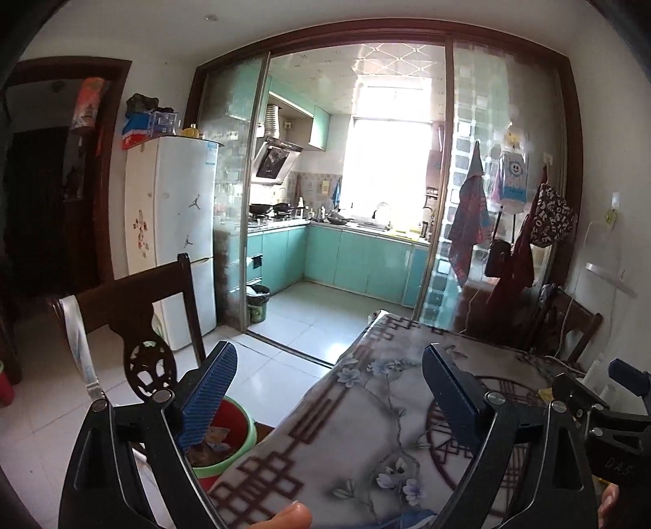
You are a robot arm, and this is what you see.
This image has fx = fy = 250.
What's the distance from my viewpoint to the spot at (370,161)? A rough figure will do. Say it as you would aloud.
Ten feet
